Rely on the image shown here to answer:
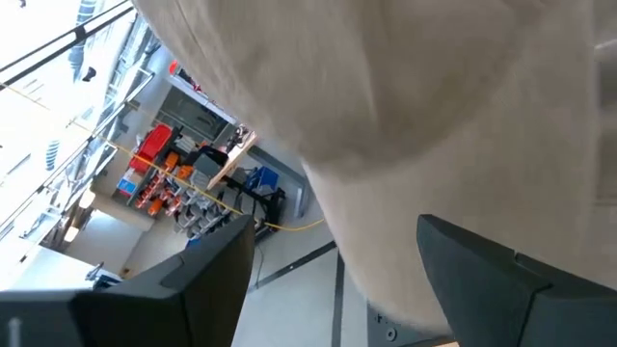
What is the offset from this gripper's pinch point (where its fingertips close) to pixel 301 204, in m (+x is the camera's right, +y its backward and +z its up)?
(-0.099, -2.699, -0.238)

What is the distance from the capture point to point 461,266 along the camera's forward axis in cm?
8.1

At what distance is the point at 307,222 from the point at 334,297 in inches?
32.47

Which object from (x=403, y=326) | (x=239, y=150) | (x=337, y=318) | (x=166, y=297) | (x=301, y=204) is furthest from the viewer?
(x=301, y=204)

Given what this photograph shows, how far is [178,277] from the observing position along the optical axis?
64mm

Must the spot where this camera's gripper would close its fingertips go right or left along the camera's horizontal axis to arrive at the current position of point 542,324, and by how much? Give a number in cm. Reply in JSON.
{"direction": "right", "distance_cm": 3.3}

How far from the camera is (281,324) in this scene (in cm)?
210.1

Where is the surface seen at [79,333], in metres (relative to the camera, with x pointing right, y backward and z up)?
(-0.027, -0.035, -0.018)

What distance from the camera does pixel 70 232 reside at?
14.317 ft

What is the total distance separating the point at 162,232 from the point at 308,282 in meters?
3.26

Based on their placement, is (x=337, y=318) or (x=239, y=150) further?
(x=239, y=150)

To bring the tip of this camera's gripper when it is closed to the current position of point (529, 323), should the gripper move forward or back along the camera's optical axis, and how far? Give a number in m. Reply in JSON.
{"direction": "back", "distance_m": 0.049}

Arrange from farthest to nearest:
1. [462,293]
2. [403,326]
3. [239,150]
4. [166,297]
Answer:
1. [239,150]
2. [403,326]
3. [462,293]
4. [166,297]

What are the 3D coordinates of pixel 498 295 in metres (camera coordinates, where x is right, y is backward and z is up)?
(0.041, -0.068, -0.026)

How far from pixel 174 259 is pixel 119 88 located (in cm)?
528.3

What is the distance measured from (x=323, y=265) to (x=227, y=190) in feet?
4.08

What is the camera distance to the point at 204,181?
258.5cm

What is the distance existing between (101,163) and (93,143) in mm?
305

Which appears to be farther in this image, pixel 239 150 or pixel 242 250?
pixel 239 150

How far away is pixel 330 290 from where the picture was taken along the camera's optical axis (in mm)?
1890

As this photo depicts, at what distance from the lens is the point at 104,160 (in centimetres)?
450.9

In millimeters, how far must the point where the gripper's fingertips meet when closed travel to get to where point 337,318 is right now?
1791

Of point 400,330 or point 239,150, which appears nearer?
point 400,330

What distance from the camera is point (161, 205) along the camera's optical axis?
10.149 ft

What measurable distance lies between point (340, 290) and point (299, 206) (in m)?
1.10

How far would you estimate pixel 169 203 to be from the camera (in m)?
3.00

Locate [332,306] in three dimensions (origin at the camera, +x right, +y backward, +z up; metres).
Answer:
(0.122, -1.810, -0.761)
